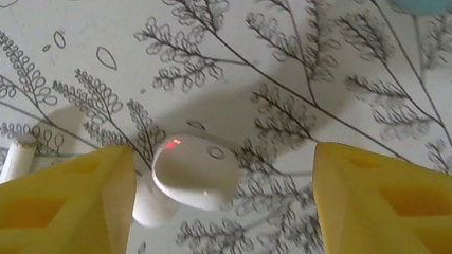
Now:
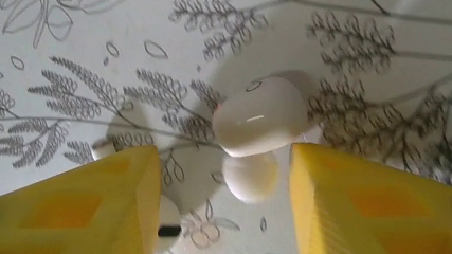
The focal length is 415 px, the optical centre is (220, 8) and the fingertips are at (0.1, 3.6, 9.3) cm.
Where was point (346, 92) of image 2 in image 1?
[262, 156]
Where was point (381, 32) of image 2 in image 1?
[307, 118]
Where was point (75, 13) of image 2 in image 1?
out of view
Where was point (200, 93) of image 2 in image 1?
[134, 114]
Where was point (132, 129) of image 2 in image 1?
[45, 124]
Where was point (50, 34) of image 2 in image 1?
out of view
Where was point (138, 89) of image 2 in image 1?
[70, 87]
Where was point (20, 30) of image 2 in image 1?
out of view
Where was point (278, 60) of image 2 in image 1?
[219, 111]
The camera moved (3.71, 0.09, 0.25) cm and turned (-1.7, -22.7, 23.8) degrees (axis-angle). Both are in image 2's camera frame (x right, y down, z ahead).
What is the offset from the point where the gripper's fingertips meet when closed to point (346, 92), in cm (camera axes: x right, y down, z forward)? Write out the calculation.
Same point in image 1: (262, 156)
Lens distortion: small
Corrected for the turn = (262, 156) rotated by (1.7, 22.7, -23.8) degrees = (506, 94)
Shift in x = 506 − 346 = 160 px
Pixels from centre = 506 − 220 = 286 px
Depth = (focal length × move right − pixels from centre × move ahead) / shift = (415 × 3.71 − 286 × 0.25) / 160 = (1539.65 − 71.5) / 160 = 1468.15 / 160 = 9.2 cm
Right of the camera = (x − centre x) × depth / focal length = (346 − 220) × 9.2 / 415 = 2.8 cm
Down from the camera = (y − centre y) × depth / focal length = (92 − 8) × 9.2 / 415 = 1.9 cm
From the fingertips = (right, down, depth) − fingertips = (2.8, 1.9, 9.2) − (0.1, 3.6, 9.3) = (2.7, -1.7, -0.1) cm
Between the fingers? maybe
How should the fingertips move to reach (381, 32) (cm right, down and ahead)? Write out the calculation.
Same point in image 1: (307, 118)
Lens distortion: small
Corrected for the turn = (307, 118) rotated by (1.7, 22.7, -23.8) degrees = (545, 35)
Shift in x = 545 − 381 = 164 px
Pixels from centre = 545 − 220 = 325 px
Depth = (focal length × move right − pixels from centre × move ahead) / shift = (415 × 3.71 − 325 × 0.25) / 164 = (1539.65 − 81.25) / 164 = 1458.4 / 164 = 8.9 cm
Right of the camera = (x − centre x) × depth / focal length = (381 − 220) × 8.9 / 415 = 3.5 cm
Down from the camera = (y − centre y) × depth / focal length = (32 − 8) × 8.9 / 415 = 0.5 cm
From the fingertips = (right, down, depth) − fingertips = (3.5, 0.5, 8.9) − (0.1, 3.6, 9.3) = (3.4, -3.1, -0.4) cm
Between the fingers? no
